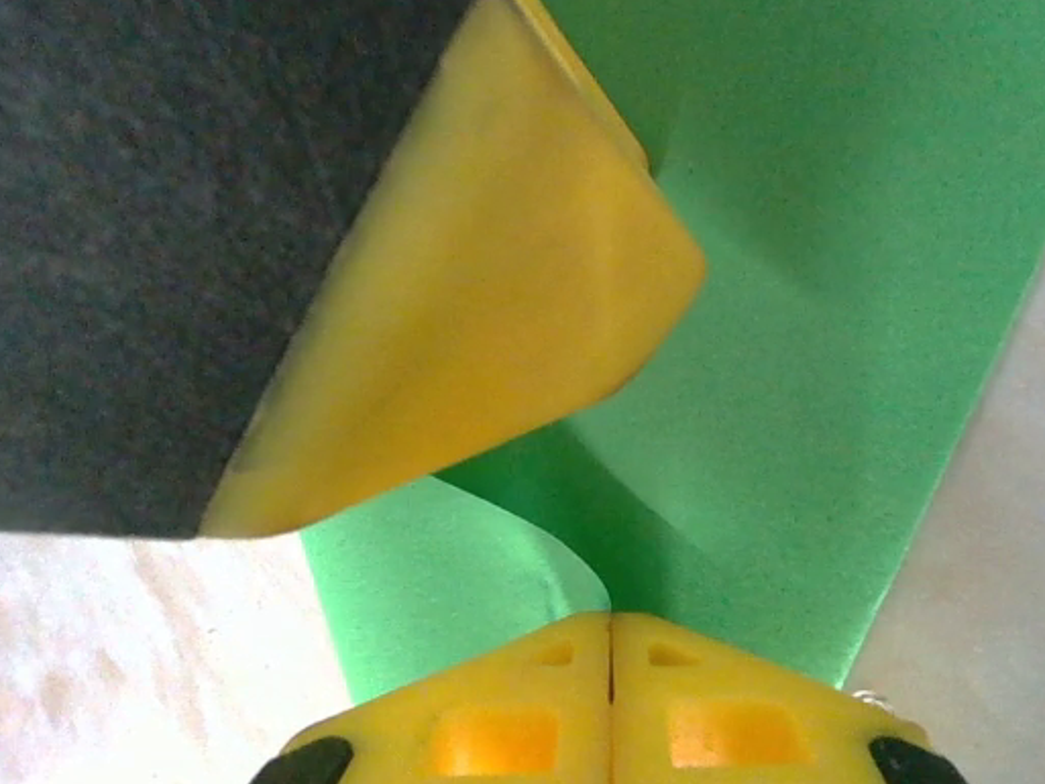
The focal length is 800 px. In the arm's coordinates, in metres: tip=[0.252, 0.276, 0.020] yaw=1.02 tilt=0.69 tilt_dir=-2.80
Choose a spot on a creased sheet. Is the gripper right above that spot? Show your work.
Creased sheet: at (872, 161)
Spot straight below the gripper: (653, 628)
Gap right in the image ≈ 0.027 m
Gap up in the image ≈ 0.055 m
Image right, in the arm's axes = (cos(yaw), sin(yaw)) = (cos(1.02), sin(1.02)) = (0.523, 0.852)
Image up, in the arm's axes = (-sin(yaw), cos(yaw)) = (-0.852, 0.523)
Move = gap right * image right + gap up * image up = 0.027 * (0.523, 0.852) + 0.055 * (-0.852, 0.523) = (-0.033, 0.052) m
New position = tip + move = (0.252, 0.276) + (-0.033, 0.052) = (0.219, 0.328) m
Length of the move = sqrt((-0.033)^2 + 0.052^2) = 0.062 m
Lined up (within 0.02 m)? 0.062 >= 0.02, so no
